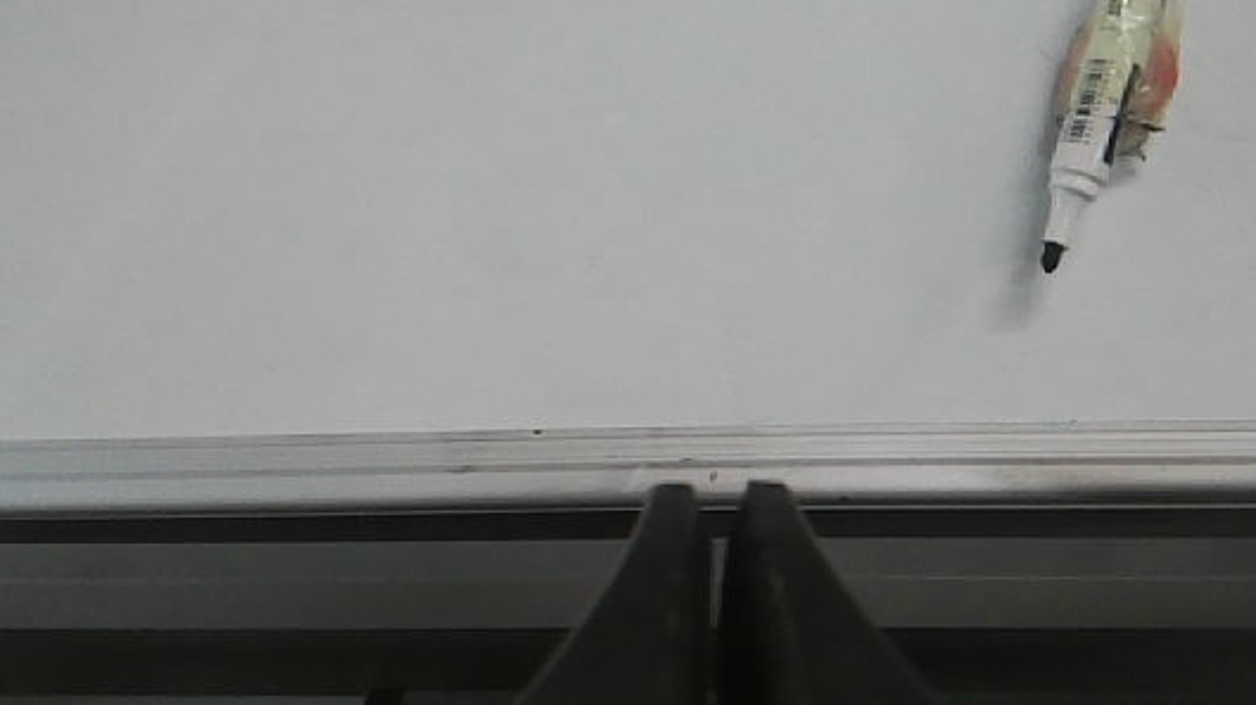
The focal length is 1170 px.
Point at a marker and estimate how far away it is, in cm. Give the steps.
Location: (1121, 32)
Opposite edges: (1089, 20), (1154, 43)
Apparent span = sqrt((1154 - 1089)**2 + (43 - 20)**2) = 69 px
Real span ~ 1.7 cm
Depth = focal length * real span / apparent span = 1170 * 1.7 / 69 = 28.8 cm
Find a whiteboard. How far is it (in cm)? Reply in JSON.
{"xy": [523, 70], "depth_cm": 34.0}
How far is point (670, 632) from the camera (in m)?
0.08
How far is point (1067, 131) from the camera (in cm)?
30.4
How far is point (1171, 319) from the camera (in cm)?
31.2
